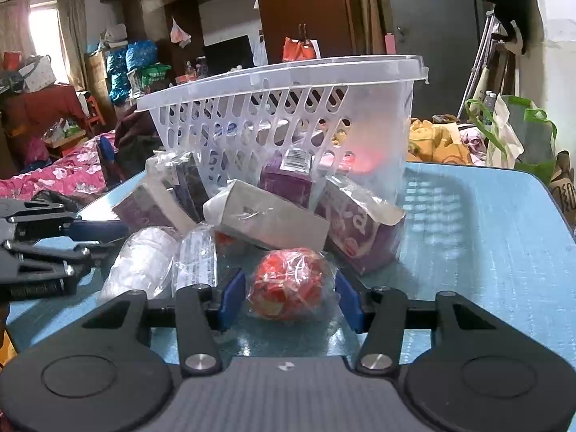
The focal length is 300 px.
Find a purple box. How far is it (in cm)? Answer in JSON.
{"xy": [366, 224], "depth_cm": 17.5}
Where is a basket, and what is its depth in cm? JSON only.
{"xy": [344, 110], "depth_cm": 19.4}
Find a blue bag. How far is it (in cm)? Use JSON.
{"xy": [141, 53], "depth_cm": 264.3}
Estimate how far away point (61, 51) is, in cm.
248.6
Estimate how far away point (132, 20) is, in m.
2.76
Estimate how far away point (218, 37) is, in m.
3.00
